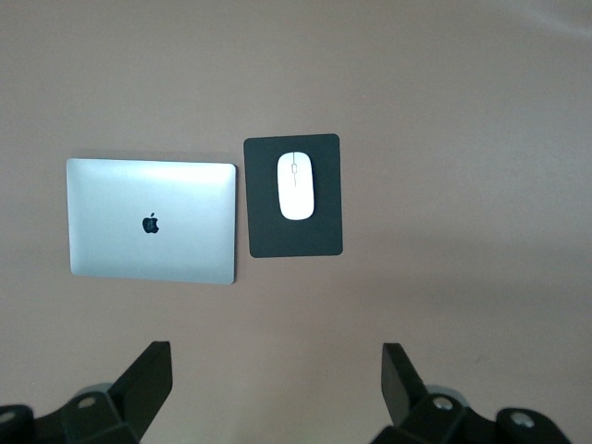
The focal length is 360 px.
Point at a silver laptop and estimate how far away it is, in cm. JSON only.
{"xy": [146, 219], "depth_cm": 63.1}
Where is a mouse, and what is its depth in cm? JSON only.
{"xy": [294, 168], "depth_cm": 59.3}
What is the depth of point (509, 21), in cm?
57.0
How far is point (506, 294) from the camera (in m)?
0.62
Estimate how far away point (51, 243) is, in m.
0.65
